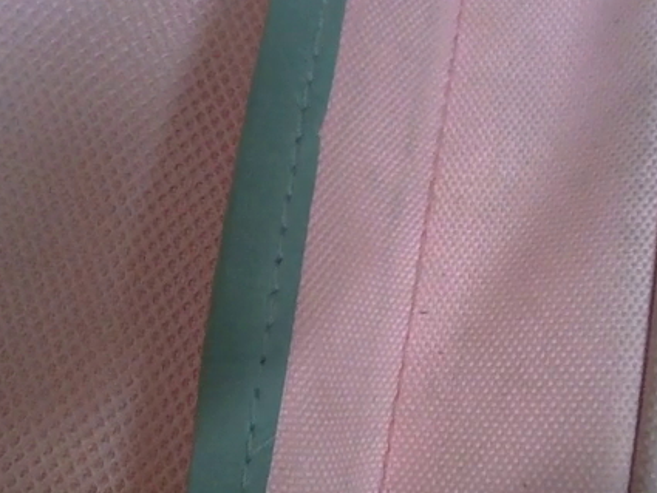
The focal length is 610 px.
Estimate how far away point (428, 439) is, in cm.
8.9
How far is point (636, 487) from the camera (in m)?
0.081
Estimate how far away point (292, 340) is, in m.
0.083
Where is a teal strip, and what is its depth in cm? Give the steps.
Location: (255, 285)
Opposite edges: (213, 309), (292, 321)
Size in the image = sqrt((292 - 213)^2 + (321 - 309)^2) = 80 px
True size: about 1.1 cm
Depth = focal length * true size / size in the image = 610 * 1.1 / 80 = 8.4 cm
